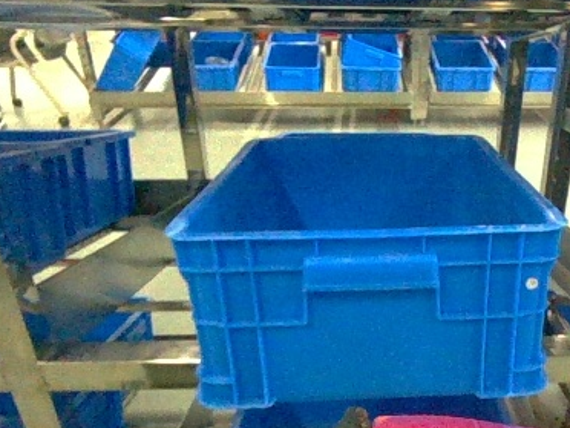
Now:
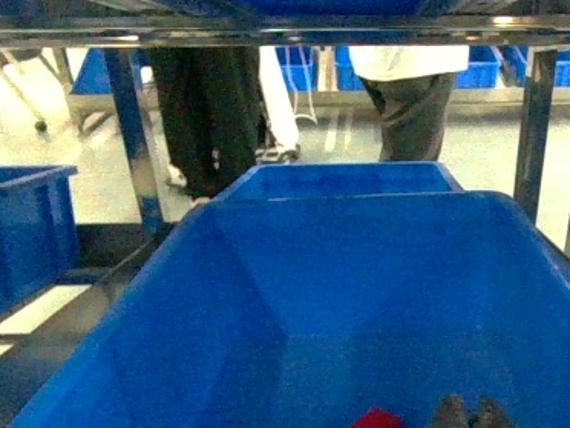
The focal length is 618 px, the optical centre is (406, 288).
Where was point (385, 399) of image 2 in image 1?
hidden
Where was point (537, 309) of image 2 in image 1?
[495, 202]
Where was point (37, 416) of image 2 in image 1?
[190, 215]
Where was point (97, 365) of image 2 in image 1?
[213, 203]
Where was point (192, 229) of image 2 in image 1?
[251, 152]
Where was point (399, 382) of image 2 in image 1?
hidden
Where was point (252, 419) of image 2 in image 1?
hidden
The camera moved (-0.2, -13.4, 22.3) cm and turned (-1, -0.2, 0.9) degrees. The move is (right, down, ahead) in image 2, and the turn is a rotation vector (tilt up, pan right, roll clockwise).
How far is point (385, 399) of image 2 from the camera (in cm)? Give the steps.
Match in image 1: hidden, so can't triangulate
Estimated depth ≈ 60.1 cm
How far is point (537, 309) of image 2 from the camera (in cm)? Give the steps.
Match in image 1: (495, 202)
Lens distortion: small
Corrected for the turn = (495, 202) rotated by (1, 0.2, -0.9) degrees = (496, 190)
Shift in y = 190 - 309 = -119 px
Pixels from centre = 190 - 288 = -98 px
Depth = (focal length × move down - pixels from centre × move ahead) / shift = (618 × (-13.4) - (-98) × 22.3) / (-119) = (-8281.2 - (-2185.4)) / (-119) = -6095.8 / (-119) = 51.2 cm
